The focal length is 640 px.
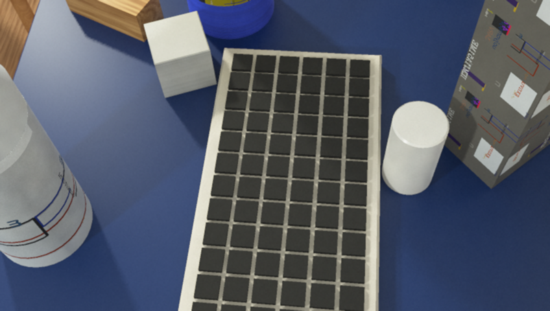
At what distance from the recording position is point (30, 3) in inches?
61.65

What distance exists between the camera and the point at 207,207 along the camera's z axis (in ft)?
1.49

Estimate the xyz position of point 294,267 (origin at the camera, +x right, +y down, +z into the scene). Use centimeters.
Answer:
(1.3, 7.5, 42.5)

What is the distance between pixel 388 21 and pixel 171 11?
193mm

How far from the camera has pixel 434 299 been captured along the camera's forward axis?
0.43 m

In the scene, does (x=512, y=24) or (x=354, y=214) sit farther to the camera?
(x=354, y=214)

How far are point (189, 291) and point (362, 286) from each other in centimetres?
11.5

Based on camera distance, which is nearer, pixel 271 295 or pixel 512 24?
pixel 512 24

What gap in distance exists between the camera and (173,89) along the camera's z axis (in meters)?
0.52

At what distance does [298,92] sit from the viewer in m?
0.50

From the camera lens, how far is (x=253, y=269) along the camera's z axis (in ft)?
1.41

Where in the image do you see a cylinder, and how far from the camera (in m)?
(414, 146), 0.411 m

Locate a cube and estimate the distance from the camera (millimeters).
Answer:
[180,54], 489 millimeters

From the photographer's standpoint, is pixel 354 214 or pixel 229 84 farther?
pixel 229 84

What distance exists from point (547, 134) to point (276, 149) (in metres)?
0.20

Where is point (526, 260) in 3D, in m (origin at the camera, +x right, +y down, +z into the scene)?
(0.174, 0.072, 0.439)

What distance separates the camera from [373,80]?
50.6 cm

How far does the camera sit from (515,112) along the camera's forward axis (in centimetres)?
39.6

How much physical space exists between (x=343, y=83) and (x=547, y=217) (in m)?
0.18
